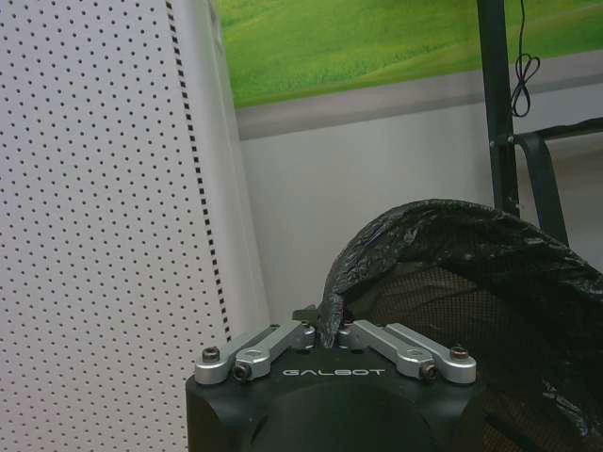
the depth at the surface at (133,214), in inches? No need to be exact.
About 19 inches.
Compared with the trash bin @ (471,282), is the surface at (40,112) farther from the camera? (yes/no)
yes
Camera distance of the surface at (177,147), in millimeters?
I'd say 481 millimeters.
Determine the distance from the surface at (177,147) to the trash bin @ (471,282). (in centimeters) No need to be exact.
38 centimeters
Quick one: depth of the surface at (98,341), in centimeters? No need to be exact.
I'd estimate 51 centimeters.
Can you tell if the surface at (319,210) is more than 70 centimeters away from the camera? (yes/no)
yes
